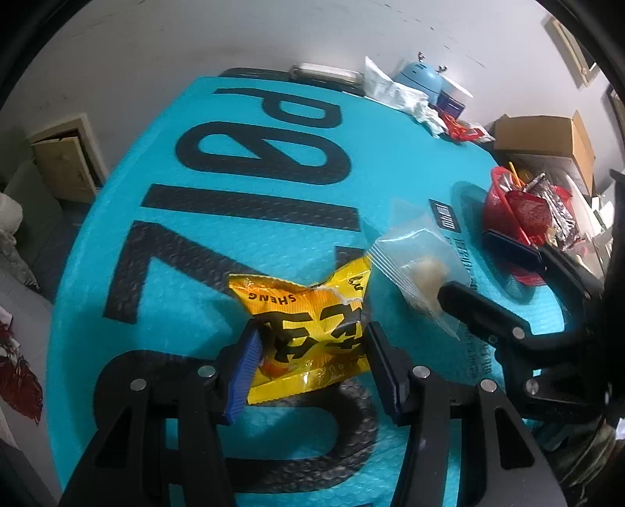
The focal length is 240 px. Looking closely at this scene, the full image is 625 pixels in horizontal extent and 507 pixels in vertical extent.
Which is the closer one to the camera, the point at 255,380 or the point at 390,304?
the point at 255,380

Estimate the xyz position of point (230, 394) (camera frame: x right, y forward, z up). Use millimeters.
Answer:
(-26, 67, -43)

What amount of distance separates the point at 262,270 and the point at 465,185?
11.70 inches

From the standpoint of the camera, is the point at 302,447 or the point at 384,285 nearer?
the point at 302,447

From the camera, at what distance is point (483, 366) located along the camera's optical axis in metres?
0.152

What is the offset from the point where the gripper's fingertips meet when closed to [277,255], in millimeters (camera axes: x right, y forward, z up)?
(-22, 26, 40)

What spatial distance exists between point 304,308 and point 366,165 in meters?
0.182

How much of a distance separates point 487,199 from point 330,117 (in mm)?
221

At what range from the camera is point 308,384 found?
113mm

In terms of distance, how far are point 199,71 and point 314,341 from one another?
0.527m

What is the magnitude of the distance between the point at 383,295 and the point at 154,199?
0.600 feet

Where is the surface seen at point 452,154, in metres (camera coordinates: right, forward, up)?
(0.227, 0.308, 0.176)

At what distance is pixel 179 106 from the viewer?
211 mm

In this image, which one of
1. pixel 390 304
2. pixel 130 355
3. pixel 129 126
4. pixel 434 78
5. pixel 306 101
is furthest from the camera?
pixel 129 126

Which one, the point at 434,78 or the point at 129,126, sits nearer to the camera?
the point at 434,78

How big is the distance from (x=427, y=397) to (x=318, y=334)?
51 mm

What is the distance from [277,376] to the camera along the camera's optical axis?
107mm

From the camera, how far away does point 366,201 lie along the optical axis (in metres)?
0.201

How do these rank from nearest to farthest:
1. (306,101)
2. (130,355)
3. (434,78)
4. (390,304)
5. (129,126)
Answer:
(130,355), (390,304), (306,101), (434,78), (129,126)

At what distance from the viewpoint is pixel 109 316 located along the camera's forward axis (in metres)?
0.105

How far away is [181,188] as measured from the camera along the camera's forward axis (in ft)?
0.525

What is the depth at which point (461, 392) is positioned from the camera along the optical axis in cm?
6.4

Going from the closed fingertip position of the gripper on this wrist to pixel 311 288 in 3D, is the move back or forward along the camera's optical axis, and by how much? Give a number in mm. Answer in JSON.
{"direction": "back", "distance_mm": 20}

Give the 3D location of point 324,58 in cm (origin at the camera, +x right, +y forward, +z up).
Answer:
(2.4, 32.5, 38.4)

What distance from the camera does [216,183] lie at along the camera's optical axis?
171 mm

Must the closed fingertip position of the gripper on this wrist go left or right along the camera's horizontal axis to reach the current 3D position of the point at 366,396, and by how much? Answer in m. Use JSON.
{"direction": "right", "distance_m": 0.034}

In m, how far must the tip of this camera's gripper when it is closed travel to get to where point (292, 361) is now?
0.031
